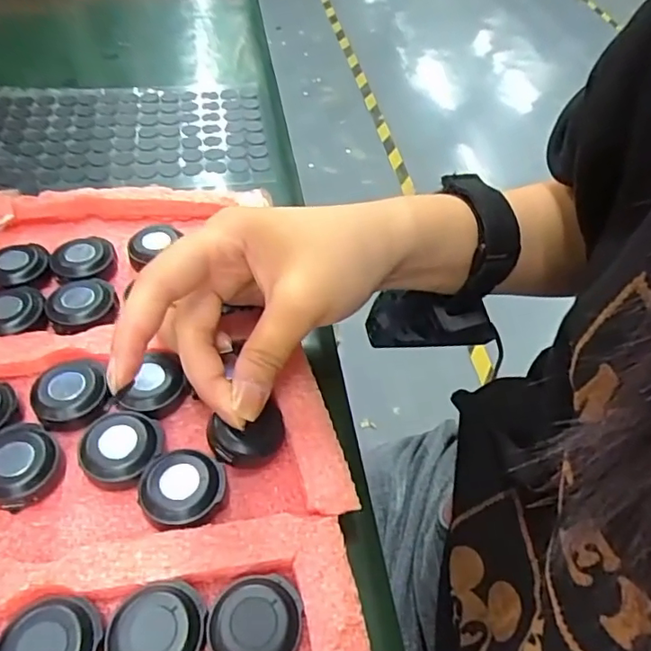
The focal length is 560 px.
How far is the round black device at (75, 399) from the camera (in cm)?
22.8
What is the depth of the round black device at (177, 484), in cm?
20.4
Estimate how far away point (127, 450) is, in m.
0.20
